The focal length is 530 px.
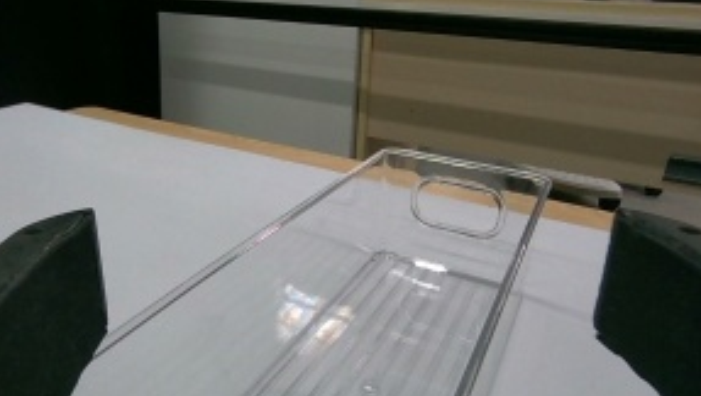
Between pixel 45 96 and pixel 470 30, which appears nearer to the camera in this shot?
pixel 470 30

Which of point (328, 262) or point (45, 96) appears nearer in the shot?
point (328, 262)

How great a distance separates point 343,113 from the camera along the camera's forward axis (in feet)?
5.34

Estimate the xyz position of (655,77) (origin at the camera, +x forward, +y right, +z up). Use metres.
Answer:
(1.274, 0.694, 0.277)

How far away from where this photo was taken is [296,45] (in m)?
1.61

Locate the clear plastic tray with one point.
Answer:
(360, 331)

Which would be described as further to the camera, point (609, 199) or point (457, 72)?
point (609, 199)

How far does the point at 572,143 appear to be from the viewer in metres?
1.41

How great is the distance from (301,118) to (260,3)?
472 millimetres

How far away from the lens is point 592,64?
1318 mm

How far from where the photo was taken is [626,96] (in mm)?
1315

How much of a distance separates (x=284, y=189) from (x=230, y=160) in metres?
0.09

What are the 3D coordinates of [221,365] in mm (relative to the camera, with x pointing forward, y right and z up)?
(215, -53, -69)

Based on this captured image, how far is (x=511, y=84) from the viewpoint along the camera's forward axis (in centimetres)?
141.5

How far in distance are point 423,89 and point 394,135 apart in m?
0.17

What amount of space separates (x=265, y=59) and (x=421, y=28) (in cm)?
68.5

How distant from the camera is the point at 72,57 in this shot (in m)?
1.55

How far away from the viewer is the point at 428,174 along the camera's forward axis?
0.32m
